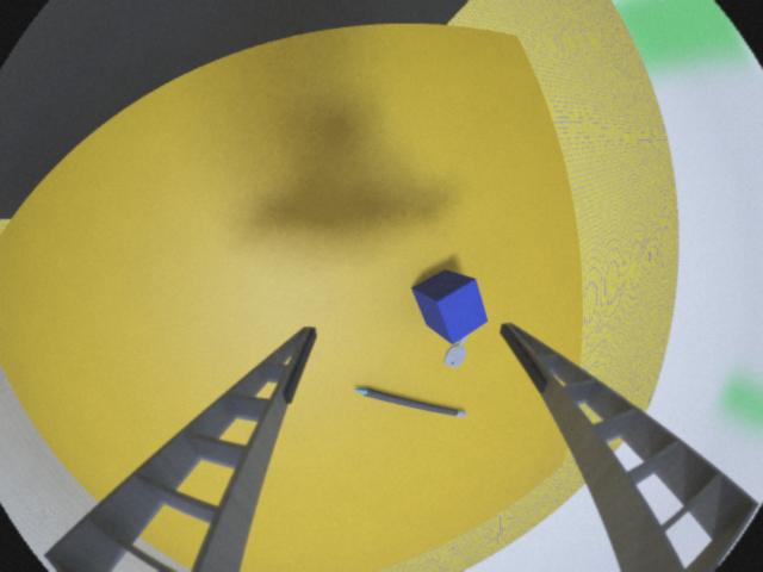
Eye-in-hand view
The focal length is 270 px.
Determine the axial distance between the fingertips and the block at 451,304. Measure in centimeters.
About 10 cm

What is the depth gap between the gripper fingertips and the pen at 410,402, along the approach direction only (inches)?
About 5 in

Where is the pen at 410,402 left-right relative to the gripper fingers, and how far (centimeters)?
Right 2 cm

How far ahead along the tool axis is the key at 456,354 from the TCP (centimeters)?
About 14 cm

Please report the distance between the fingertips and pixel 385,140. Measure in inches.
About 7 in

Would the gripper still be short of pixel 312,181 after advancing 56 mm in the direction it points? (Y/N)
Y

